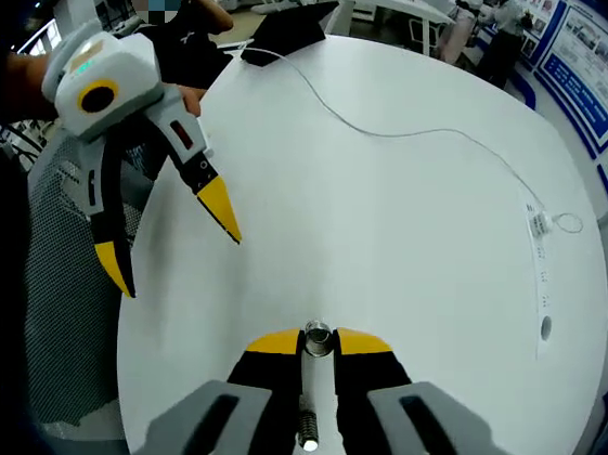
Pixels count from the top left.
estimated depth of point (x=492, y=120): 340mm.
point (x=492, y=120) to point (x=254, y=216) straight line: 532mm.
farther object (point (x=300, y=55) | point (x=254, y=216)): Point (x=300, y=55).
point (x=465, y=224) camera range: 239mm.
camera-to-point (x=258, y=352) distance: 79mm.
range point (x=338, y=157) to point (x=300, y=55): 306mm.
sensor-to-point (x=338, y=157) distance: 271mm.
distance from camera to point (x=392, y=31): 1493mm.
